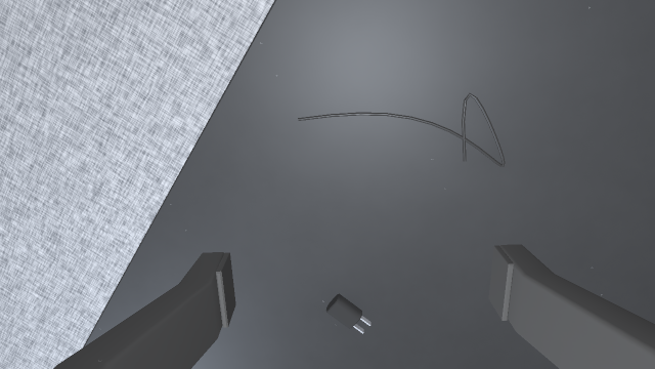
distance from camera to the charger @ (x=346, y=313): 47.5cm.
the point at (x=5, y=23) observed depth: 137.5cm.
the point at (x=375, y=178) camera distance: 44.4cm.
the point at (x=409, y=258) depth value: 46.6cm.
camera-to-point at (x=12, y=255) distance: 163.5cm.
estimated depth of the point at (x=249, y=98): 43.5cm.
the charger @ (x=346, y=313) ↔ the point at (x=190, y=78) distance: 109.4cm.
